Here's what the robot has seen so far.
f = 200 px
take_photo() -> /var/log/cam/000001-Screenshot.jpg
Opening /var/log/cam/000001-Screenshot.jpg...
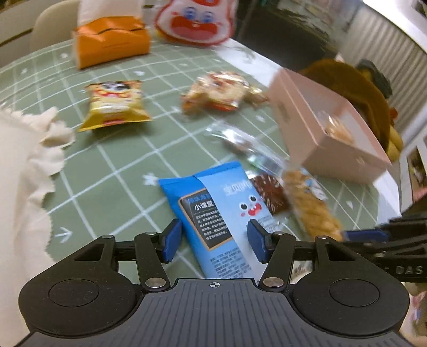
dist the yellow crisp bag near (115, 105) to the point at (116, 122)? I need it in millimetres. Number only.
22

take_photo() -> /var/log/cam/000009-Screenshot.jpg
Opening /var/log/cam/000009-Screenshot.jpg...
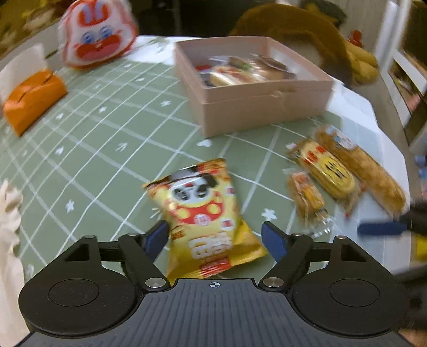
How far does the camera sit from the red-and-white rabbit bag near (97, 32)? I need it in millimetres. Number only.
332

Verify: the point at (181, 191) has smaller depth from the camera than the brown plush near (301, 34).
yes

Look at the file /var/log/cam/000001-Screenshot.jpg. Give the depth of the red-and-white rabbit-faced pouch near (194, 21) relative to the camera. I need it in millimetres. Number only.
375

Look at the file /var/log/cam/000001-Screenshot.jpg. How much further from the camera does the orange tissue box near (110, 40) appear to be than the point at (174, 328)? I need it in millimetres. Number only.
223

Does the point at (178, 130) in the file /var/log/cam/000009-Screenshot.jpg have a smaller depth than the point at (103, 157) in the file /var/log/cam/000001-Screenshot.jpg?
no

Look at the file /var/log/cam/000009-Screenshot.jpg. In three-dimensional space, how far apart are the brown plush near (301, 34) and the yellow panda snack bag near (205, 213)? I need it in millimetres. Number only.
724

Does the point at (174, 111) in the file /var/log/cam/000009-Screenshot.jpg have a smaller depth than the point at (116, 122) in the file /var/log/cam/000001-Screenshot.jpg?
no

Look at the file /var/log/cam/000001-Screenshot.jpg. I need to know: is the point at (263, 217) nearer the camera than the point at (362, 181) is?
yes

